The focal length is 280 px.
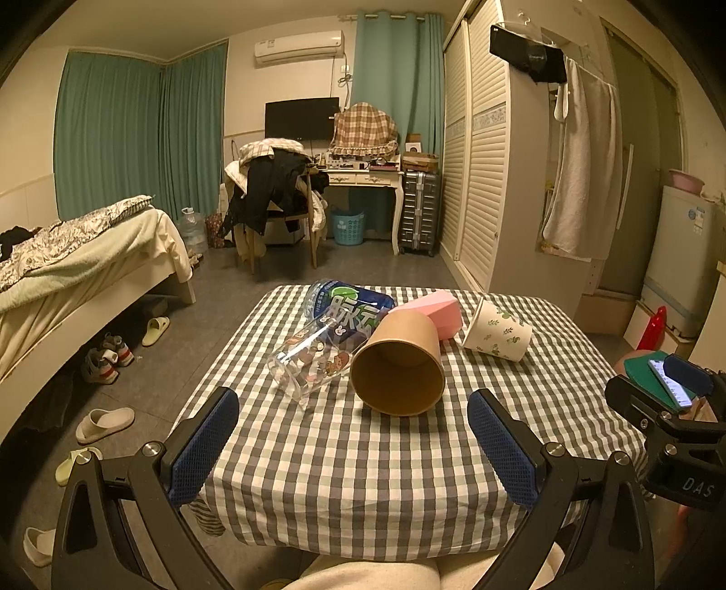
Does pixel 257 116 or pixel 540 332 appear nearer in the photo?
pixel 540 332

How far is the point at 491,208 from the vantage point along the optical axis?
125.0cm

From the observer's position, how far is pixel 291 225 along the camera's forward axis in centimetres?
222.5

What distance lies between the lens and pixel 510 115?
0.80 meters

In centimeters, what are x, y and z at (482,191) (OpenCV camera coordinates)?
(75.5, -68.8, 137.8)

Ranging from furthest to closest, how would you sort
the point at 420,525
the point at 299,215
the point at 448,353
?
the point at 299,215, the point at 448,353, the point at 420,525

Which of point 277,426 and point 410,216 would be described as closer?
point 277,426

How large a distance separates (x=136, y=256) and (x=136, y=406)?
0.66m

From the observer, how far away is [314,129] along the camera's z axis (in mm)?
2190

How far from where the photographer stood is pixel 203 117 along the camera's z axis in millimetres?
2251

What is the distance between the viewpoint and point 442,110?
6.411ft

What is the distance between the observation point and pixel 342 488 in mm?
189

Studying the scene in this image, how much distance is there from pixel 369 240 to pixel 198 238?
5.396 ft

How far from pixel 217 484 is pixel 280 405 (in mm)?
105

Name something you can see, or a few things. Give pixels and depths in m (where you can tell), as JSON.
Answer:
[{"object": "wardrobe", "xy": [480, 182], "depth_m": 1.391}, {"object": "brown paper cup", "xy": [399, 363], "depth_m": 0.312}, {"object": "pink cup", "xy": [430, 313]}, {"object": "blue-labelled bottle", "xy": [349, 304], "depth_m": 0.339}, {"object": "bed", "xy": [77, 272]}, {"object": "checked table", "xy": [363, 463], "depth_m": 0.210}]

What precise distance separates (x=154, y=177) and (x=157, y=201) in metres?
0.31

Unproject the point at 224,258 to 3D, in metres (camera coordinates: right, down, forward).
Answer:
(-1.102, -0.459, 2.226)

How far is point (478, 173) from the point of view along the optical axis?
56.46 inches
